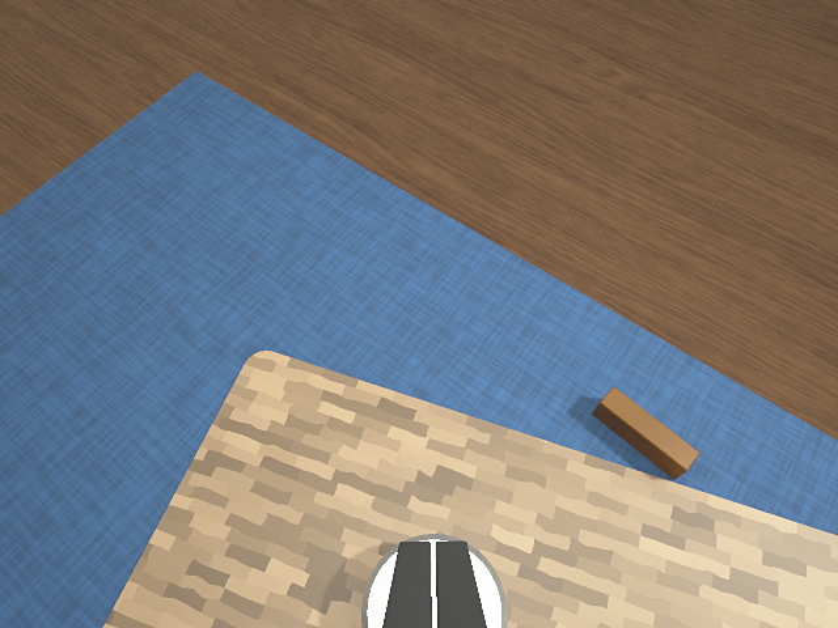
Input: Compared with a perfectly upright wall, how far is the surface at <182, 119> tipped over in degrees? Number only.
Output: 90
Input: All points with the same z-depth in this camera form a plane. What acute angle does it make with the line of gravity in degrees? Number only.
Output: 61
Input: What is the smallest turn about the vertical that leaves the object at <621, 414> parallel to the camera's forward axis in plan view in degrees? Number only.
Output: 44
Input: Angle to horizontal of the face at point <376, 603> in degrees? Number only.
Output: 0
